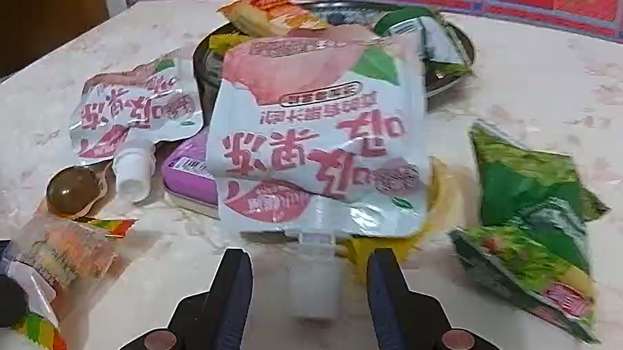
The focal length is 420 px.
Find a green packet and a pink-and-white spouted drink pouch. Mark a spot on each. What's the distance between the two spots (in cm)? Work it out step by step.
Green packet: at (528, 246), depth ≈ 10.6 cm
Pink-and-white spouted drink pouch: at (318, 140), depth ≈ 12.6 cm
Gap across the image ≈ 6.6 cm
Depth gap = 12.6 - 10.6 = 2.0 cm
Straight-line distance = sqrt(gap across the image^2 + depth gap^2) = sqrt(6.6^2 + 2.0^2) = 6.9 cm
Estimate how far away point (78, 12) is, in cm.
51.2
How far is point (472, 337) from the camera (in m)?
0.08
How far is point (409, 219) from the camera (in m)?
0.13
